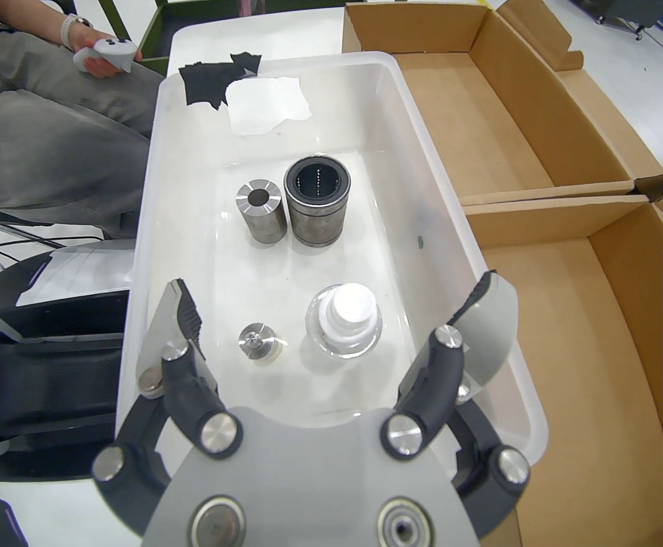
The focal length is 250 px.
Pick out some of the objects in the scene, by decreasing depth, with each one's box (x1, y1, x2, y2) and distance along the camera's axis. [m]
1. green crate: [99, 0, 345, 75], 0.730 m
2. brown cardboard box: [343, 0, 663, 205], 0.315 m
3. small metal cylinder: [284, 156, 350, 247], 0.217 m
4. small metal cylinder: [236, 179, 287, 244], 0.215 m
5. translucent plastic bin: [118, 52, 547, 463], 0.211 m
6. black tape: [179, 52, 262, 110], 0.204 m
7. small metal part: [238, 323, 280, 360], 0.169 m
8. small metal part: [435, 325, 463, 349], 0.081 m
9. small metal part: [138, 365, 163, 394], 0.080 m
10. small metal part: [498, 447, 530, 484], 0.062 m
11. small metal part: [92, 446, 124, 482], 0.061 m
12. small metal part: [200, 412, 238, 454], 0.056 m
13. small metal part: [386, 414, 423, 456], 0.055 m

